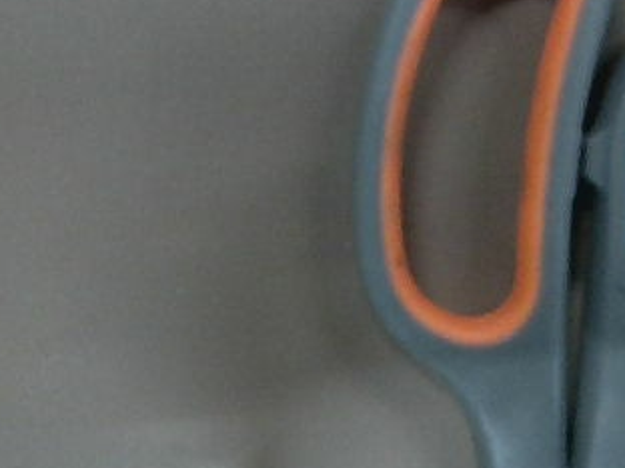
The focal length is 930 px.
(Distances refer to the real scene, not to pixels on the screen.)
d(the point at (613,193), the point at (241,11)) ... 6.5cm
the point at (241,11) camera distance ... 14.8cm
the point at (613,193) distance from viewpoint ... 14.0cm
